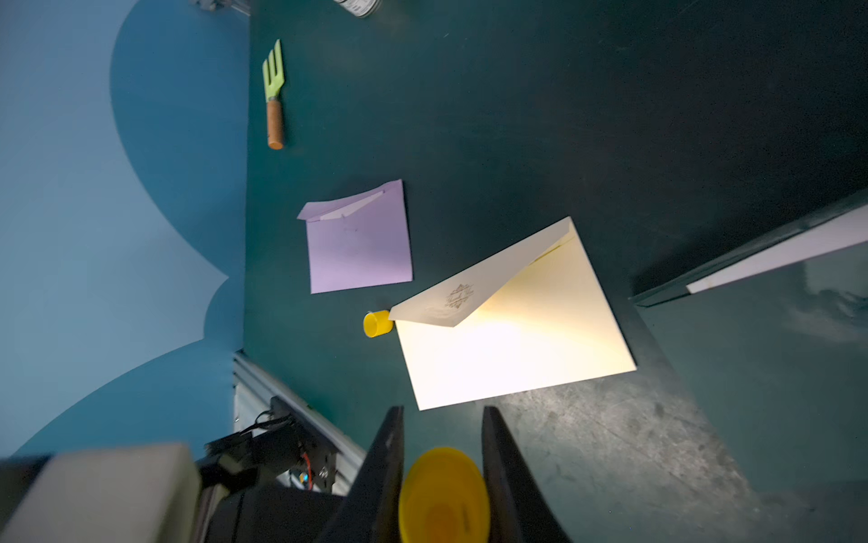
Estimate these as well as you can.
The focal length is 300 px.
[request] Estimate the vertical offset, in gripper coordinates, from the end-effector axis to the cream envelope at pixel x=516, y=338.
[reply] Down: 9.2 centimeters
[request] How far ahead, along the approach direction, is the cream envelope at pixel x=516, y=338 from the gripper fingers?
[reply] 14.6 centimeters
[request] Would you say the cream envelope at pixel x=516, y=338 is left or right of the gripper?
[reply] Right
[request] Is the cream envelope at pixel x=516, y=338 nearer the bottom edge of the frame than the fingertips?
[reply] No
